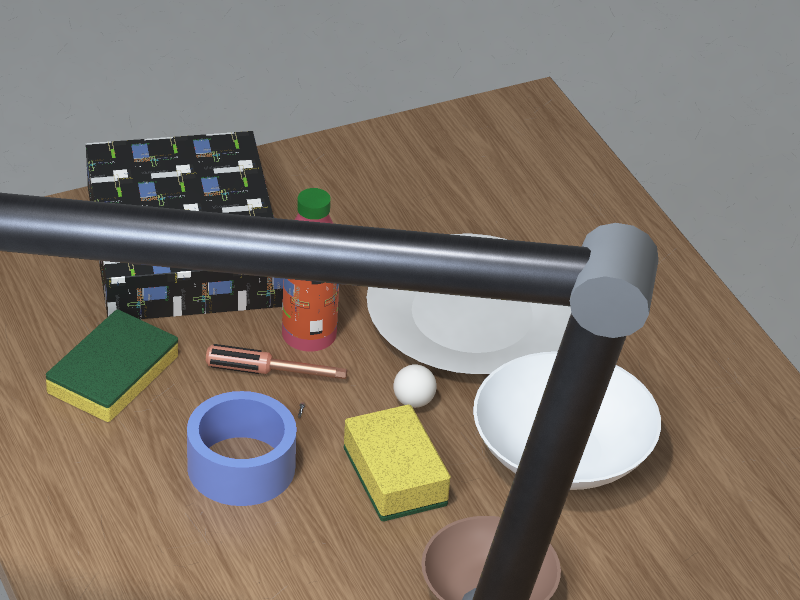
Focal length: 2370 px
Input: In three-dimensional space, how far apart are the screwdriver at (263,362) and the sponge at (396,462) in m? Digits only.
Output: 0.19
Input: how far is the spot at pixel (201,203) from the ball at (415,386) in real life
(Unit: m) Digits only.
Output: 0.31
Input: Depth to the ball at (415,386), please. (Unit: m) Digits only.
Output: 2.17
